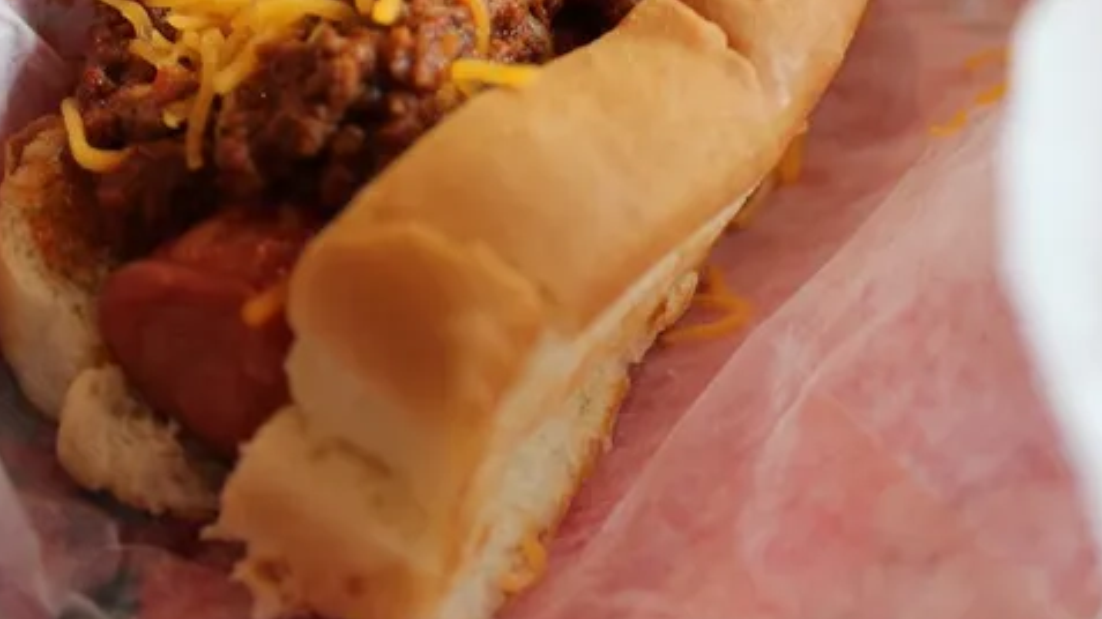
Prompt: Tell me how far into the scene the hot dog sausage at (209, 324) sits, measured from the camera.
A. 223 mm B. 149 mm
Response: A

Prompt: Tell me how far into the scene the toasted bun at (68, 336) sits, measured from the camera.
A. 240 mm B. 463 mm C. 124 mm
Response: A

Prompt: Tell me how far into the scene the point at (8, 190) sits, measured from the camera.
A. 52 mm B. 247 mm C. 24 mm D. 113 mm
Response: B

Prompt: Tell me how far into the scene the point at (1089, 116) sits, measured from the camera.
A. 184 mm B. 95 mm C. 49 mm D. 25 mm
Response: A

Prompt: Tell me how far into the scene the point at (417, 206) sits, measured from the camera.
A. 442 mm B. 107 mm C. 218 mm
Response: C

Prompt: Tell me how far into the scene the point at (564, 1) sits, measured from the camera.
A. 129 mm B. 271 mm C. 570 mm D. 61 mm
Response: B

